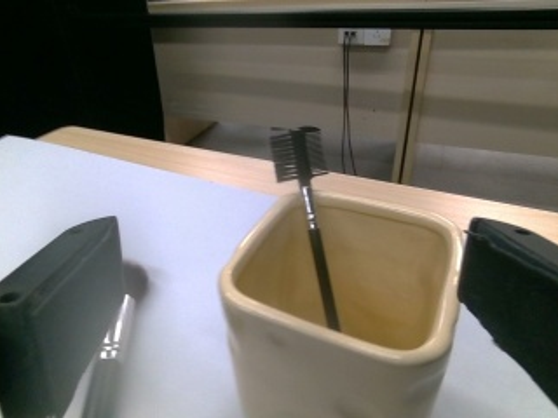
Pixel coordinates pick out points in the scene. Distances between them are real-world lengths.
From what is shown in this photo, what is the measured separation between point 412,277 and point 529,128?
1.365 m

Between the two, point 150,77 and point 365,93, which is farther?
point 365,93

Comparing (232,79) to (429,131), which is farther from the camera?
(232,79)

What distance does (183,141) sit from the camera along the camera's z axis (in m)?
2.052

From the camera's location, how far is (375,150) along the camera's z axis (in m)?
1.643

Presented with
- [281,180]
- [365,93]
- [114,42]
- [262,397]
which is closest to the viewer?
[262,397]

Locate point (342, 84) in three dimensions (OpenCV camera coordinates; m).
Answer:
(0.233, -0.462, 1.418)

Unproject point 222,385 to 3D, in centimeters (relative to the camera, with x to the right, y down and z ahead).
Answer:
(-3.4, 10.4, 22.0)

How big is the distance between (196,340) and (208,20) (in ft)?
3.514

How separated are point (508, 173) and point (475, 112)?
1.611 ft

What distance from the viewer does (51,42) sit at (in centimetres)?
127.6

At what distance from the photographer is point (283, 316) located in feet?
0.409

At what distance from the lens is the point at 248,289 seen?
0.511 feet

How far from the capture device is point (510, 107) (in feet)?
4.164

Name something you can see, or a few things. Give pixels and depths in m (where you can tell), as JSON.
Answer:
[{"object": "cup", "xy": [346, 319]}, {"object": "small comb brush", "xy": [316, 248], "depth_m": 0.180}]

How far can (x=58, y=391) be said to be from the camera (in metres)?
0.062

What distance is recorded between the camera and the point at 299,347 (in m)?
0.126

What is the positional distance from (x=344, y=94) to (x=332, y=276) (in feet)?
4.378
